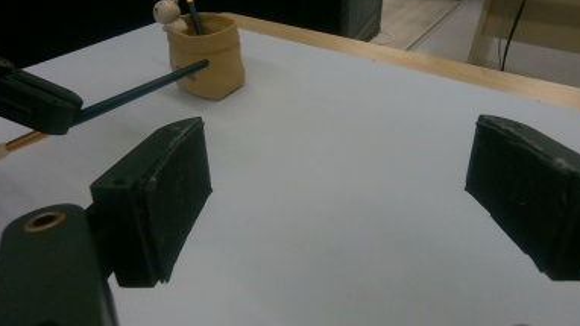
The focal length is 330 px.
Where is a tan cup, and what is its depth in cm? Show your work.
Pixel: (214, 46)
Endpoints: (170, 62), (239, 51)
Size in the image = √((239 - 170)² + (62 - 51)²) = 70 px
True size ≈ 7.7 cm
Distance from the camera = focal length · true size / size in the image = 330 · 7.7 / 70 = 36.3 cm
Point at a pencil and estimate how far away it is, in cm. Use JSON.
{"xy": [196, 21], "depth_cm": 37.2}
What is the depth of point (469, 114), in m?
0.35
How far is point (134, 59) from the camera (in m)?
0.47
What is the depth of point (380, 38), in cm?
233.4
